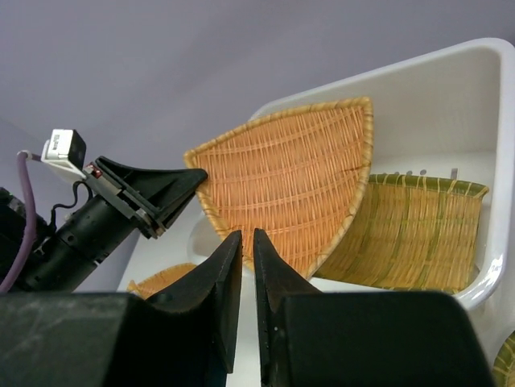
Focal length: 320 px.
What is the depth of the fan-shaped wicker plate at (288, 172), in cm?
34.7
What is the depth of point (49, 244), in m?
0.315
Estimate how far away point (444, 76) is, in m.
0.347
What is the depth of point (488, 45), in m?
0.295
